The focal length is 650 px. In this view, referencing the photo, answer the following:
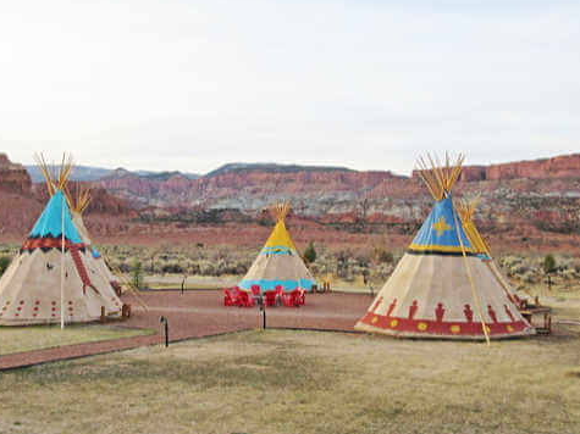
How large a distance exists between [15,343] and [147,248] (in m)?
51.9

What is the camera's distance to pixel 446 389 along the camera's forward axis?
1066cm

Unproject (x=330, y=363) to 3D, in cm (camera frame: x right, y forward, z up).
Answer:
(77, 1253, -284)

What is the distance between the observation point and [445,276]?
649 inches

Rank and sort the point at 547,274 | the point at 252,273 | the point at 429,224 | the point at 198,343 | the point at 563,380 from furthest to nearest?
the point at 547,274
the point at 252,273
the point at 429,224
the point at 198,343
the point at 563,380

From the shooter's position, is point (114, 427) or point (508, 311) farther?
point (508, 311)

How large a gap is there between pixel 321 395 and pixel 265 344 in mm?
4874

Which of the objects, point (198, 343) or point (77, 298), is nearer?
point (198, 343)

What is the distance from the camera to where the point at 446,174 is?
709 inches

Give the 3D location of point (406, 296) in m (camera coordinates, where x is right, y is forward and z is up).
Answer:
(2.90, 16.51, -2.02)

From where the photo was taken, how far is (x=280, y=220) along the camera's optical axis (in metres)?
27.6

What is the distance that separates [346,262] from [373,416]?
35.1 metres

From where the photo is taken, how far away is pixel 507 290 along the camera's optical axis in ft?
65.1

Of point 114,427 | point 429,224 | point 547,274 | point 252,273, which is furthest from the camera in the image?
point 547,274

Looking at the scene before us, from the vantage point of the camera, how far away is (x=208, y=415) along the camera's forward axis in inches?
347

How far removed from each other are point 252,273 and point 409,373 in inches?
605

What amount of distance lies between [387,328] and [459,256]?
2611mm

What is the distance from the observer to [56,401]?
9.31 metres

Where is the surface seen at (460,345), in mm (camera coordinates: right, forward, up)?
(3835, 14845, -2912)

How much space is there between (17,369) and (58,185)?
9024 millimetres

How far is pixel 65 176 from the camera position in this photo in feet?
63.1

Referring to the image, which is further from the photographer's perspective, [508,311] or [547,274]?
[547,274]

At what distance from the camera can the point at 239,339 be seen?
50.8 feet
